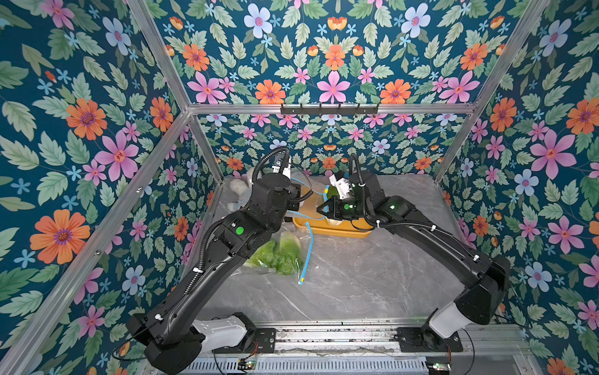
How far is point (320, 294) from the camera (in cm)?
85.4
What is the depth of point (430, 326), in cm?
64.2
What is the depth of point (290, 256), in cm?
83.2
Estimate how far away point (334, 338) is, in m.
0.77
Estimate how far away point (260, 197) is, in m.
0.43
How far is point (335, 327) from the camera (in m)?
0.78
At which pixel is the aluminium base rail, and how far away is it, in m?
(342, 341), 0.762 m
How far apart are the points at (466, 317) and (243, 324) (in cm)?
55.9
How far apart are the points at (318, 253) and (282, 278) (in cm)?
17.6
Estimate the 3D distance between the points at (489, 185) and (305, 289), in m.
0.83
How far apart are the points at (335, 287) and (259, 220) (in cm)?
53.6
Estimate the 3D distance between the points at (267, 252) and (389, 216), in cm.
50.8
